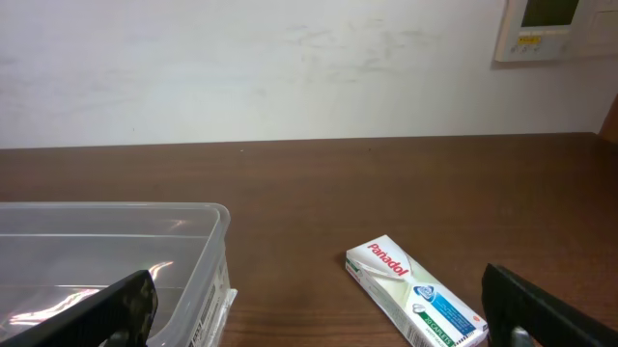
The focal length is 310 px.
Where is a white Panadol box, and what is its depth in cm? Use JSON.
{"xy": [435, 319], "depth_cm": 23.7}
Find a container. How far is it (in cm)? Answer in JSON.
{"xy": [75, 245], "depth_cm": 29.3}
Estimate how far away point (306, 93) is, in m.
0.584
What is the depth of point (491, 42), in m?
0.536
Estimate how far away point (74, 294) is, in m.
0.307
